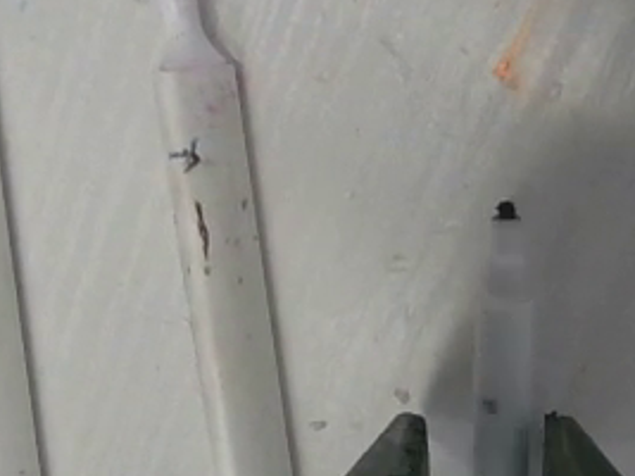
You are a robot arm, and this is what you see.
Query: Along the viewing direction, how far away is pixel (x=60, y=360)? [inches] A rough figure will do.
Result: 7 in
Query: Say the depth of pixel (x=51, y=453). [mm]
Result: 184 mm
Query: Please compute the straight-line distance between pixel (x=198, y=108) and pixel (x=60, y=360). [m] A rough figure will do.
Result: 0.06 m
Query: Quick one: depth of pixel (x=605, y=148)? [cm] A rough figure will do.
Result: 13 cm
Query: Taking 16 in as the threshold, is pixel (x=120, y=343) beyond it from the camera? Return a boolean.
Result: false
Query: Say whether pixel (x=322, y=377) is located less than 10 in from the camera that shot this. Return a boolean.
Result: true
